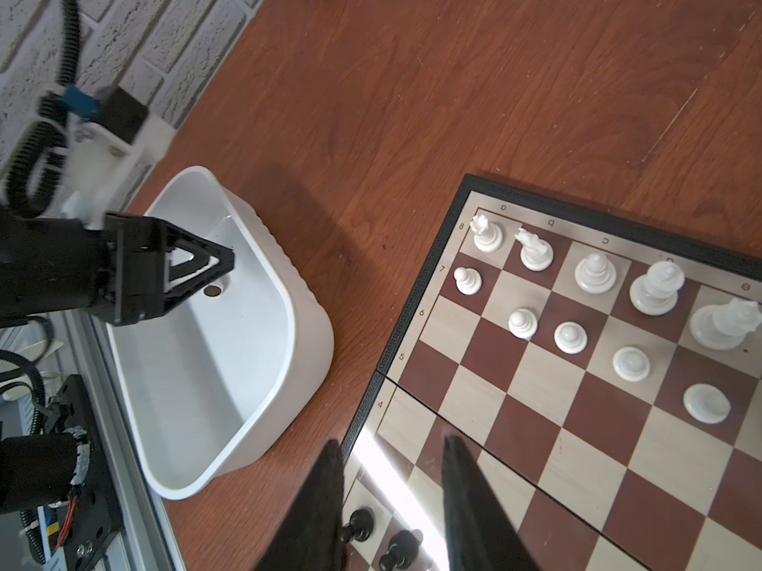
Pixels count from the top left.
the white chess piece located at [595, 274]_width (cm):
2.1
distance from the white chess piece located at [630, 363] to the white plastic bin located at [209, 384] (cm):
32.9
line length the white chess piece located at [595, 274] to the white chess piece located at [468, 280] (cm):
6.9
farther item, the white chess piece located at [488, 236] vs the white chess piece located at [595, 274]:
white chess piece located at [488, 236]
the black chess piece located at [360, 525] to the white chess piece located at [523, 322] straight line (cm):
15.2
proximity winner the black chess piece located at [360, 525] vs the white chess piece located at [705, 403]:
white chess piece
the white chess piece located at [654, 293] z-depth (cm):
16.8
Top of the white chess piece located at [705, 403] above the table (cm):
2.1
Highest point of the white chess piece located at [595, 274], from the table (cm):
3.9
